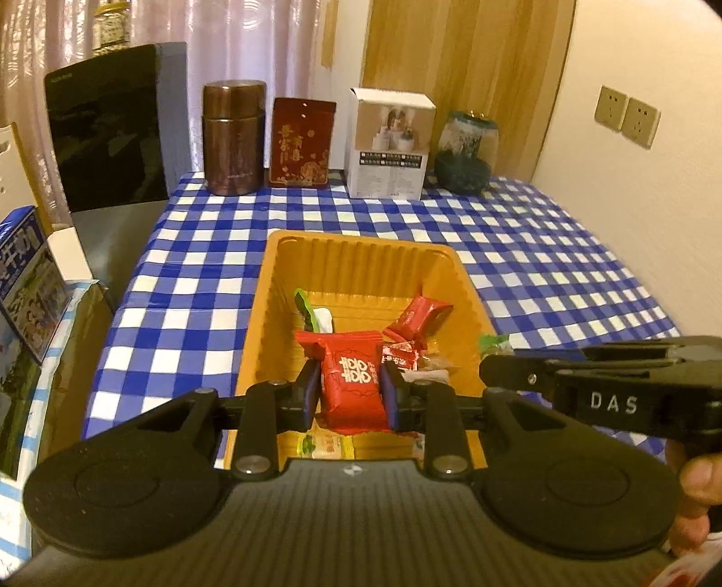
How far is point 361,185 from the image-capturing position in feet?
1.90

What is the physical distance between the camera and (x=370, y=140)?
52.4 cm

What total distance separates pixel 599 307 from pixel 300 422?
1.719 feet

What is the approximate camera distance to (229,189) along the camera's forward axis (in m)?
0.54

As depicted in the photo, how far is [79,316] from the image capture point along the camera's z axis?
2.104ft

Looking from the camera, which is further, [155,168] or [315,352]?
[155,168]

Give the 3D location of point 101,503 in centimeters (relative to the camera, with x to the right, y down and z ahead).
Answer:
(-4.5, 4.0, 3.8)

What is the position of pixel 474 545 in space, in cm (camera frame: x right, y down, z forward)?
(1.9, 4.0, 3.8)

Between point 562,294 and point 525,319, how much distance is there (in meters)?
0.12

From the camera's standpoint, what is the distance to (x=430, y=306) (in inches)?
13.14

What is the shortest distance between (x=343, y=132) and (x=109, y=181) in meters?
0.57

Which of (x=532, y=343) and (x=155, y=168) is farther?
(x=155, y=168)

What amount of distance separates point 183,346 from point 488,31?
790 millimetres

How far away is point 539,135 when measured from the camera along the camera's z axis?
715 mm

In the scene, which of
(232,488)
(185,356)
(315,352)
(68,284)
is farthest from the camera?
(68,284)

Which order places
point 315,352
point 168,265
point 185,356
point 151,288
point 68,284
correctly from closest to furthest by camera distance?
1. point 315,352
2. point 185,356
3. point 151,288
4. point 168,265
5. point 68,284

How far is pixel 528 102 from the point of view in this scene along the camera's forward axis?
649mm

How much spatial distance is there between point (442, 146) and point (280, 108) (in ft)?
1.09

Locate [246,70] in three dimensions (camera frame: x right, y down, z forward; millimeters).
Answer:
(-444, -907, 1162)

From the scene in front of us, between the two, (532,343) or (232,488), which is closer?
(232,488)

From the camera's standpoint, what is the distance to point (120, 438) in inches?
2.30

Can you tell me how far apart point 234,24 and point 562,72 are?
122.0 cm

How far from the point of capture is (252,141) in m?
0.52
